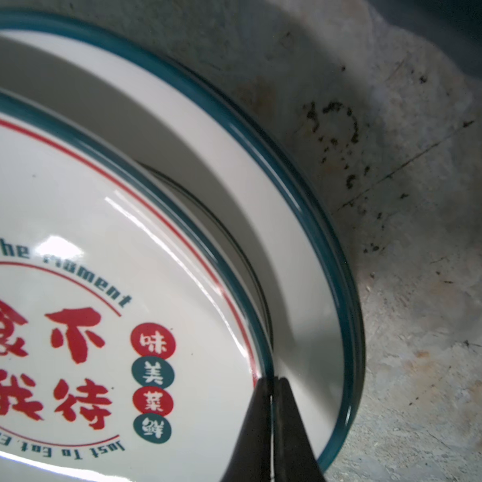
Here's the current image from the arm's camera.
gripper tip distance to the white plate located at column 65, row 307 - 8.0 centimetres
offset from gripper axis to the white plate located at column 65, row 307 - left 7.5 centimetres, then up 2.1 centimetres
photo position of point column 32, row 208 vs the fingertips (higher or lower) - higher
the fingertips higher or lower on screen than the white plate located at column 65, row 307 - lower
